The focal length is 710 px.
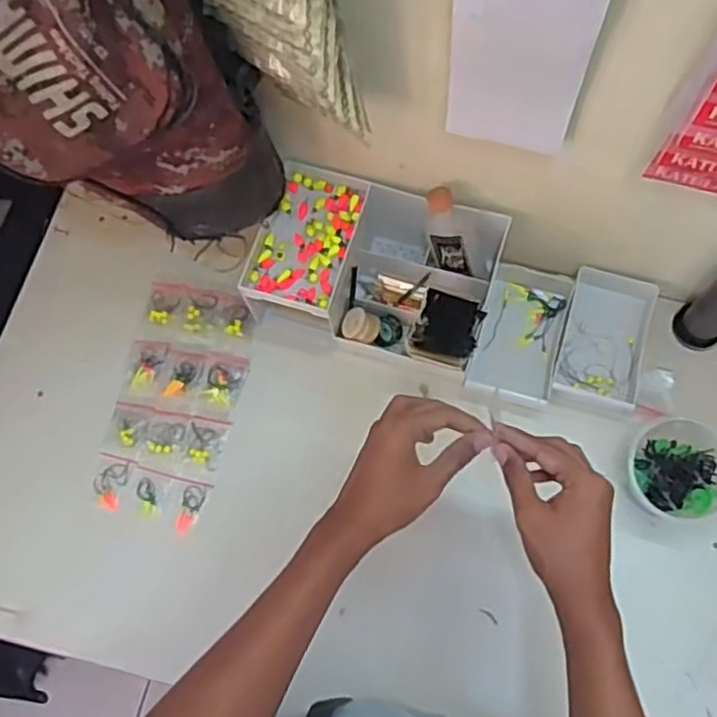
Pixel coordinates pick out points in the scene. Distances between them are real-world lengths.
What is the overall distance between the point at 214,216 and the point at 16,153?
0.626 feet

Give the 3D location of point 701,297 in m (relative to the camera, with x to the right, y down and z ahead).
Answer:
(0.342, -0.060, 0.694)

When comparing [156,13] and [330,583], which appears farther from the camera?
[330,583]

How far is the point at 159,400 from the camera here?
28.98 inches

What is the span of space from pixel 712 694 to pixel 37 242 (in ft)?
2.68

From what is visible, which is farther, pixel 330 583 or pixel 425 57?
pixel 425 57

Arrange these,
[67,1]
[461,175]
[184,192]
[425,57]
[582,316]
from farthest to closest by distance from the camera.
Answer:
[582,316] → [461,175] → [184,192] → [425,57] → [67,1]

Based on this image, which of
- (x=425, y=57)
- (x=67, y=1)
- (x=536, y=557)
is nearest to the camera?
(x=67, y=1)

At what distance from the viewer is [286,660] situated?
1.497 ft

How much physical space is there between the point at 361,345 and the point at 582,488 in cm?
31.4

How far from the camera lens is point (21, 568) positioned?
2.285ft

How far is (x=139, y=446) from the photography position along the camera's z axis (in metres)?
0.72

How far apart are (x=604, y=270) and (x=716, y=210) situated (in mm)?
118

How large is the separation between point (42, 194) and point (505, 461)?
23.15 inches

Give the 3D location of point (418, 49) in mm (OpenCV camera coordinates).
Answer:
(46, -230, 537)

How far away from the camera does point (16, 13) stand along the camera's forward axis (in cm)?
40.2

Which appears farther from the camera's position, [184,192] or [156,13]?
[184,192]

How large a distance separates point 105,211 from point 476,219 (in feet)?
1.35

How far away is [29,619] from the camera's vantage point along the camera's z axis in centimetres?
68.5

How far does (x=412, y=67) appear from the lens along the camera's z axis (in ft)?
1.83

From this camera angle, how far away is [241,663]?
44.5 cm

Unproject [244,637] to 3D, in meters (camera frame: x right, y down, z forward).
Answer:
(-0.073, 0.181, 0.457)

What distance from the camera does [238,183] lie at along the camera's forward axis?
61.3 cm
